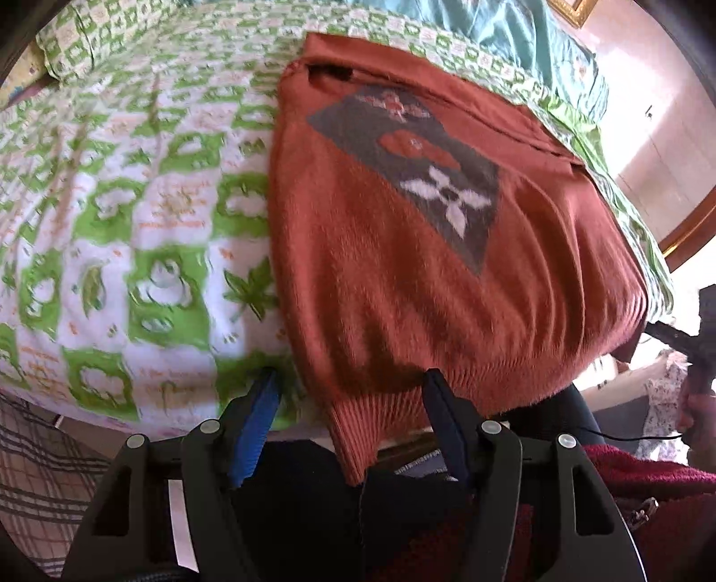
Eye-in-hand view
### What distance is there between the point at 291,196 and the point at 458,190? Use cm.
I'd say 10.5 centimeters.

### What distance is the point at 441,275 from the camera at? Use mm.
It's about 124 millimeters away.

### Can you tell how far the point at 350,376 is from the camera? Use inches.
The camera is 4.4 inches from the point at 350,376.

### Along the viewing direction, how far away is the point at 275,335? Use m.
Depth: 0.118 meters.

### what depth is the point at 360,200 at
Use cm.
It's about 13.3 centimeters away.

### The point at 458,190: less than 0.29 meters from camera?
Yes.

